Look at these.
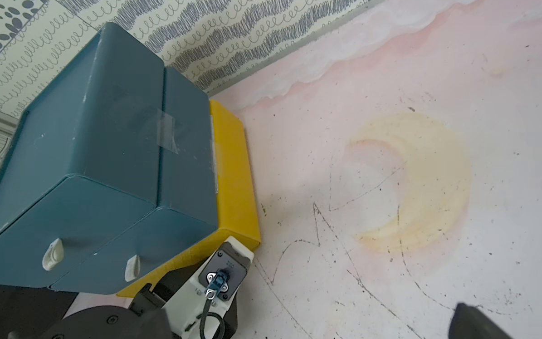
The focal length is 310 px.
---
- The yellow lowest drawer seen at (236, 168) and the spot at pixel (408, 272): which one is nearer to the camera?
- The spot at pixel (408, 272).
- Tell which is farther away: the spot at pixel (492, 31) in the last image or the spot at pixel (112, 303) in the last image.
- The spot at pixel (112, 303) in the last image.
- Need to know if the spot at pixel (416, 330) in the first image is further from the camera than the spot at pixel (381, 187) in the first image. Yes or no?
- No.
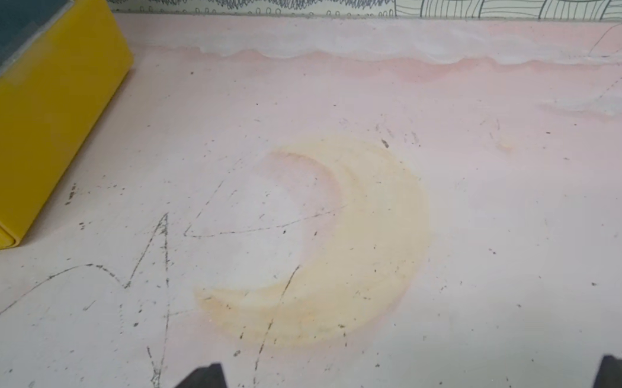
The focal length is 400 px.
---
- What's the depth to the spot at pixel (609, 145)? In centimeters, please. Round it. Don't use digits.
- Twenty-five centimetres.
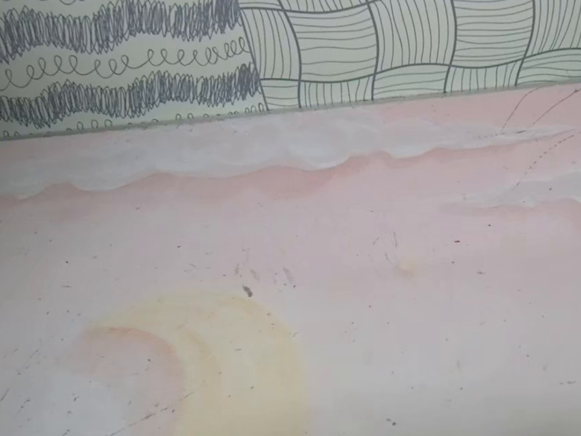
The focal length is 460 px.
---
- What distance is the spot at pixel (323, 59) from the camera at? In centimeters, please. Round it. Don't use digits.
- Forty-three centimetres.
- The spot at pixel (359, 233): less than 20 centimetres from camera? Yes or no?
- No.
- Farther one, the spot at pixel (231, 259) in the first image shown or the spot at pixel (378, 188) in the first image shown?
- The spot at pixel (378, 188) in the first image shown.
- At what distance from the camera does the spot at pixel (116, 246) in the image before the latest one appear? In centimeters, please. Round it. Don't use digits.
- Twenty-nine centimetres.
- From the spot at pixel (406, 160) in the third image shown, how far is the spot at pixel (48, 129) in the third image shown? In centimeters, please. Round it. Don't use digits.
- Thirty-five centimetres.
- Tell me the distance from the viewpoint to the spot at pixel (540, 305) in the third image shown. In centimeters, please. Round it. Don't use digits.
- Twenty-one centimetres.
